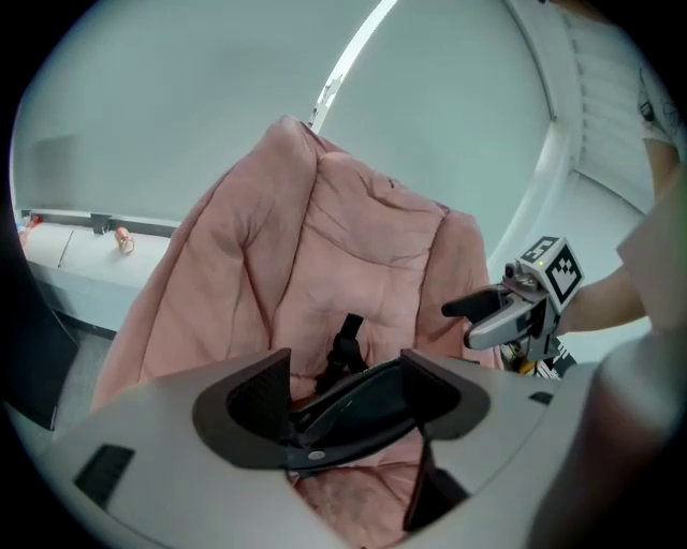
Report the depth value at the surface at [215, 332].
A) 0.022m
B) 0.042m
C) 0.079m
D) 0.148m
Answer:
D
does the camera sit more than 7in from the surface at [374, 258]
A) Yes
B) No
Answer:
A
